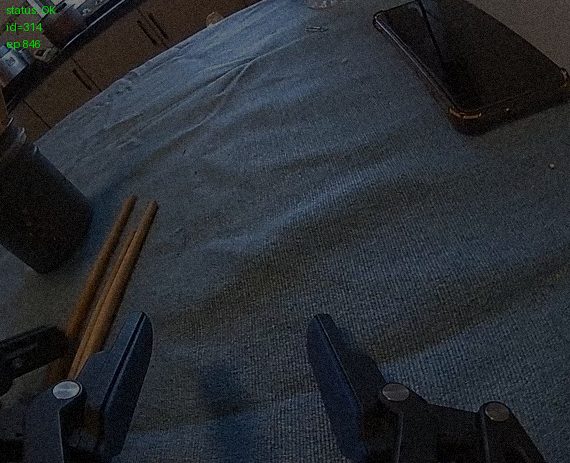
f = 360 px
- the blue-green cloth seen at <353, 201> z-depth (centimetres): 16
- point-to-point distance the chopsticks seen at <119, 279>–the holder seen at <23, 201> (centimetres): 9
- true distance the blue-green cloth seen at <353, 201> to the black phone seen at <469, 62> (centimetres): 11
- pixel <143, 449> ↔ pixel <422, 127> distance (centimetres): 20
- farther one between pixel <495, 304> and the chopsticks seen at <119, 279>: chopsticks seen at <119, 279>
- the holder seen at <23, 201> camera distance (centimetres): 19
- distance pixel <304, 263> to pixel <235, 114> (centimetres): 15
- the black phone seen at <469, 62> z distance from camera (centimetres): 17
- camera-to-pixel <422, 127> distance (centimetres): 17
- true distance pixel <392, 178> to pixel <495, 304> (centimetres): 7
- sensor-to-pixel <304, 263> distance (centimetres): 15
